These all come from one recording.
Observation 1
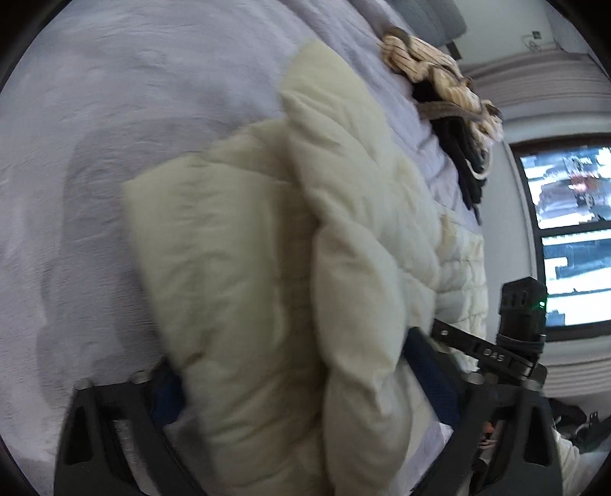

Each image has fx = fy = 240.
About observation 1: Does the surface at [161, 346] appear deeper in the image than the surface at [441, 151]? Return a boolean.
False
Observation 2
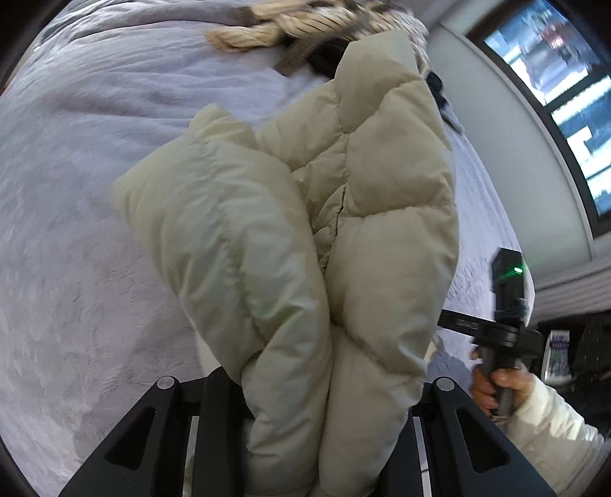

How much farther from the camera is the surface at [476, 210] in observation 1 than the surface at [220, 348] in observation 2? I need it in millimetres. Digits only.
650
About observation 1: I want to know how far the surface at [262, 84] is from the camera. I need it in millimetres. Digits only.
138
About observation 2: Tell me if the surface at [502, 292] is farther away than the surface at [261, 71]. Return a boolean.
False
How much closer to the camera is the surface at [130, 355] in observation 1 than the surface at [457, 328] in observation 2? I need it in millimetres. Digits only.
140
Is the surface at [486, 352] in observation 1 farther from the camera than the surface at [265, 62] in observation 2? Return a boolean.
False
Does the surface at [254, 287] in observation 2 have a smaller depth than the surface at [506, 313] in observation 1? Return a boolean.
True
